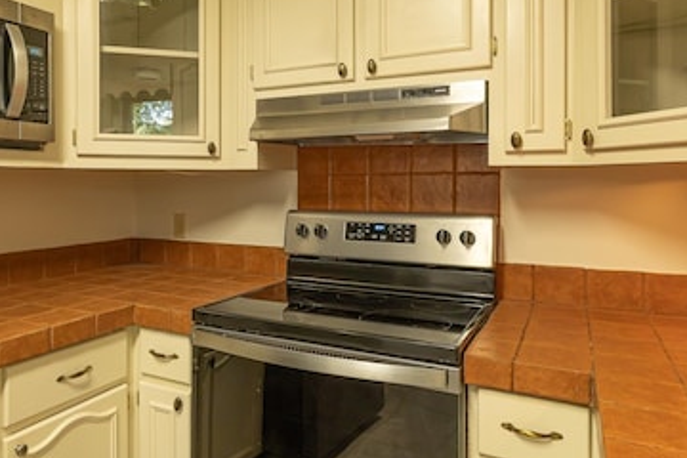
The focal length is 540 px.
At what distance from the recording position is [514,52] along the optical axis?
4.73ft

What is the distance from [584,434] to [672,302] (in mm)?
656

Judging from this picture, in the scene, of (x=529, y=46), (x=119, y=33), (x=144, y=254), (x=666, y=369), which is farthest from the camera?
(x=144, y=254)

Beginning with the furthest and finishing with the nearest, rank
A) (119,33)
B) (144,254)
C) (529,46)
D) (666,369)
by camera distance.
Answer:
(144,254) > (119,33) > (529,46) > (666,369)

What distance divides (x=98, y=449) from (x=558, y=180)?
157 cm

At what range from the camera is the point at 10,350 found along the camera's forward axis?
1246 millimetres

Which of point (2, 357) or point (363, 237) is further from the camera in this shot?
point (363, 237)

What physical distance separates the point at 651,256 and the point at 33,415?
171 cm

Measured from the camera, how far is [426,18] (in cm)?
152

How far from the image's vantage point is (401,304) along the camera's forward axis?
1649 mm

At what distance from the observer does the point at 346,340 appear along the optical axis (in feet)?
4.25

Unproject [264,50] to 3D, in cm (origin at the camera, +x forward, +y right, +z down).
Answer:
(173, -26, -58)

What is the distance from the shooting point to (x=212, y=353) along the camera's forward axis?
4.86 ft

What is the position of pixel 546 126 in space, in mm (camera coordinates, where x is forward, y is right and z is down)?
(1427, 511, -263)

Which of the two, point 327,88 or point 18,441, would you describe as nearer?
point 18,441

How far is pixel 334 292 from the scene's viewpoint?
1797 millimetres

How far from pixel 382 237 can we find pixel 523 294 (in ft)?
1.52

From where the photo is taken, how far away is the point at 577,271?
5.50 ft

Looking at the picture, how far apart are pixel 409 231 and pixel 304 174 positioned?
52 cm

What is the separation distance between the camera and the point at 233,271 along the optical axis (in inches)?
84.8

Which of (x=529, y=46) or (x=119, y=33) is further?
(x=119, y=33)

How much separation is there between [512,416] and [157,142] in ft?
4.27

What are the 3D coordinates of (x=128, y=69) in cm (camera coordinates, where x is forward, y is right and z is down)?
(173, -72, -53)
